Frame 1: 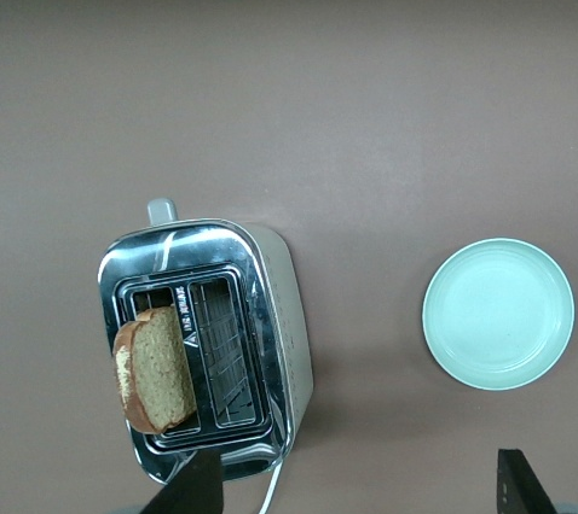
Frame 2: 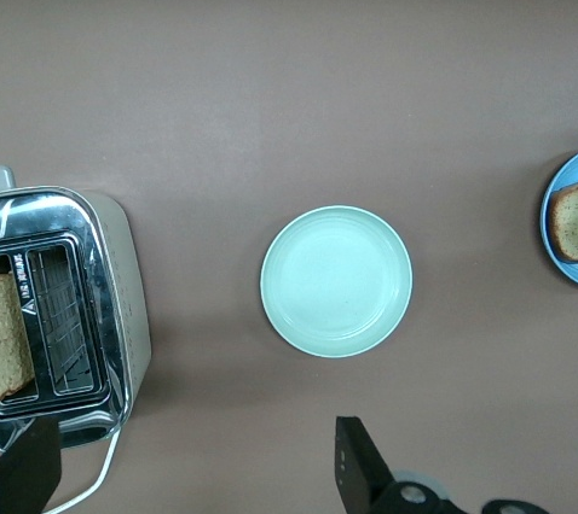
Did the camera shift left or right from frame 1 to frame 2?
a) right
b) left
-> a
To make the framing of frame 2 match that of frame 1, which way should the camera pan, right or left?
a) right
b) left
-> b
